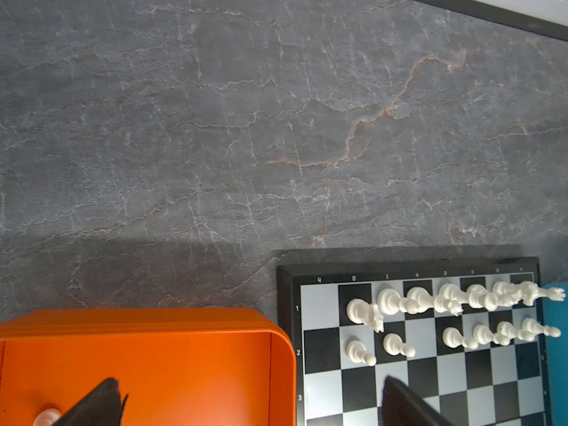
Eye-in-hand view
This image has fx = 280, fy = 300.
Would pushing the white chessman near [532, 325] to the right, as seen from the camera, move it toward the pawn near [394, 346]? -> no
If the white chessman were nudged slightly to the left in the image, would the gap between it and the pawn in the photo shrink? -> yes
